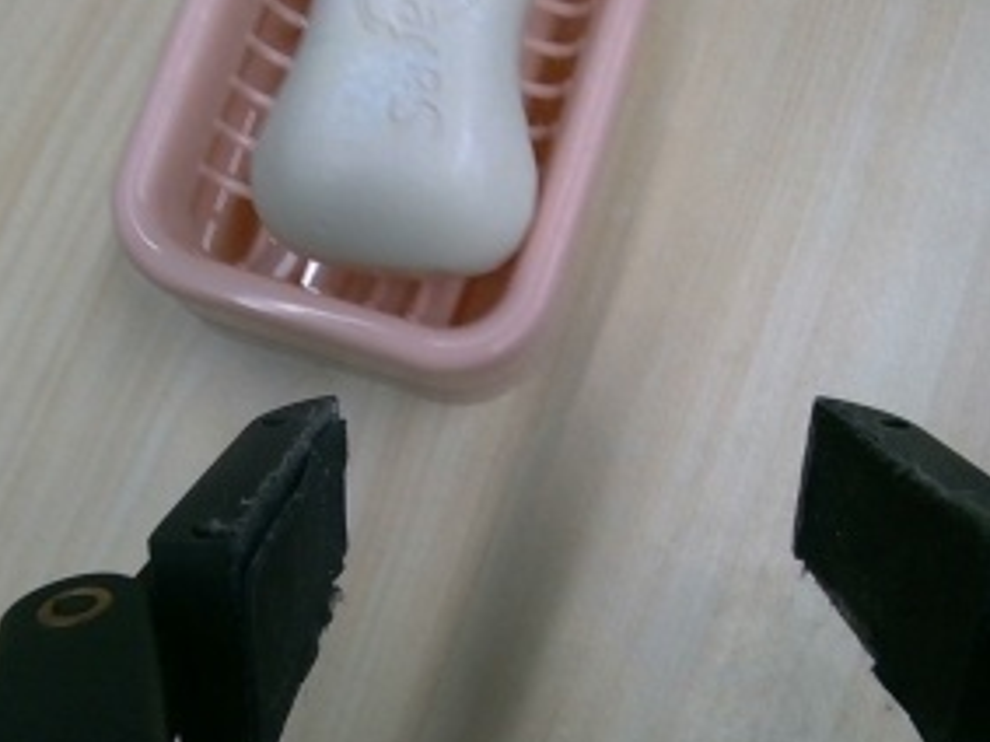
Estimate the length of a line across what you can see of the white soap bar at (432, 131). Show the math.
True size ≈ 4.7 cm
Edges: (260, 131), (529, 131)
Size in the image = 529 − 260 = 269 px
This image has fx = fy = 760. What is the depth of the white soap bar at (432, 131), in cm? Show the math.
Depth = focal length × true size / size in the image = 760 × 4.7 / 269 = 13.3 cm
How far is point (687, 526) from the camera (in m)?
0.17
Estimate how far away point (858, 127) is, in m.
0.18
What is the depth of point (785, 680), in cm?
16.2
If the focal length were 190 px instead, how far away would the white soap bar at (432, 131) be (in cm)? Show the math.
Depth = focal length × true size / size in the image = 190 × 4.7 / 269 = 3.3 cm
